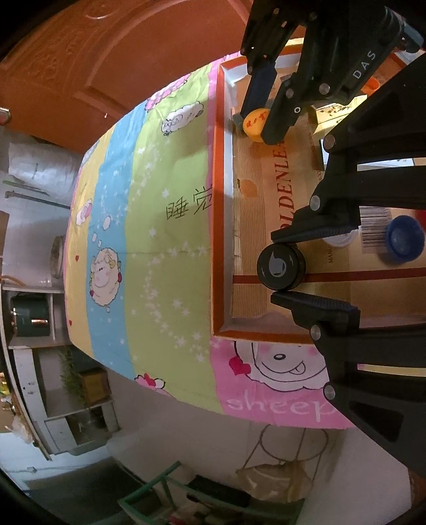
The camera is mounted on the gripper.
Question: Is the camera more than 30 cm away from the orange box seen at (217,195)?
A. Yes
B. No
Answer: B

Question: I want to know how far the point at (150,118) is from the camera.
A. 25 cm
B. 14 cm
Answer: A

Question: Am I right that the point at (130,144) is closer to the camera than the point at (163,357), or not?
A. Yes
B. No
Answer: B

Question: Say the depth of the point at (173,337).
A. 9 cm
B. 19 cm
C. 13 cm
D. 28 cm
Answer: B

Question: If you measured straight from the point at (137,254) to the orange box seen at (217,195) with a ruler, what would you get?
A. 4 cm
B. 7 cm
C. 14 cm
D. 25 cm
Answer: C

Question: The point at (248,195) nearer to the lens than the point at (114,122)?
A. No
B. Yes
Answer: B

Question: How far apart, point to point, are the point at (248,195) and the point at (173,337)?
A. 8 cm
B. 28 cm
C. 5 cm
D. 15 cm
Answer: D

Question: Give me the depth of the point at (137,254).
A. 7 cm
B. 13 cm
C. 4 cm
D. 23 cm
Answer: D

